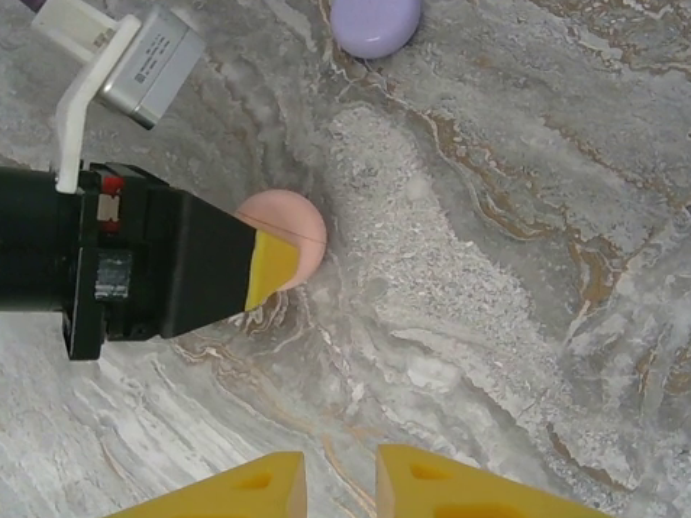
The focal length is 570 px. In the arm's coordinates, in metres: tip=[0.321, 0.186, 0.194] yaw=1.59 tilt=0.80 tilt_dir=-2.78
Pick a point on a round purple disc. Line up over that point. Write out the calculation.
Round purple disc: pixel (378, 6)
Going straight down, the gripper lands at: (468, 439)
Error right in the picture ≈ -0.027 m
Error up in the picture ≈ 0.218 m
Picture right, in the arm's axes = (cos(yaw), sin(yaw)) = (cos(1.59), sin(1.59)) = (-0.019, 1.000)
Picture up, in the arm's axes = (-sin(yaw), cos(yaw)) = (-1.000, -0.019)
Move = error right × picture right + error up × picture up = -0.027 × (-0.019, 1.000) + 0.218 × (-1.000, -0.019) = (-0.217, -0.031) m
New position = tip + move = (0.321, 0.186) + (-0.217, -0.031) = (0.104, 0.155) m
Length of the move = √((-0.217)² + (-0.031)²) = 0.219 m
Lined up to begin with (within 0.02 m)? 0.219 ≥ 0.02, so no
